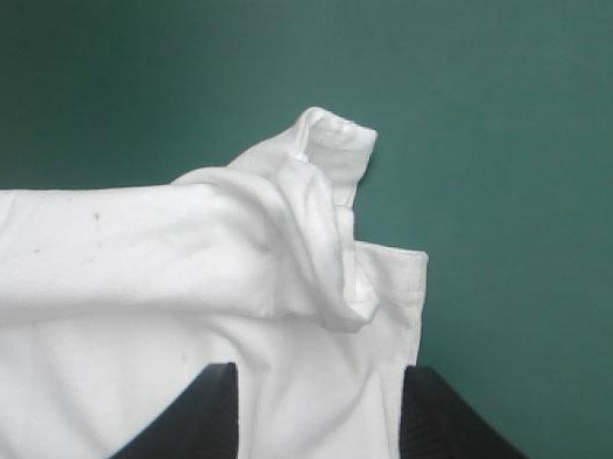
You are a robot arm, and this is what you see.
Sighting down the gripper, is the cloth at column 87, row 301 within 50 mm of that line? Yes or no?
No.
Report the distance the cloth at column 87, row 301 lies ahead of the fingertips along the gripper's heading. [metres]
About 0.13 m.
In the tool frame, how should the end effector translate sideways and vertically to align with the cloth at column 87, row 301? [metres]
0.10 m left / 0.04 m down.
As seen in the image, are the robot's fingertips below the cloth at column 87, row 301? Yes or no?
Yes.
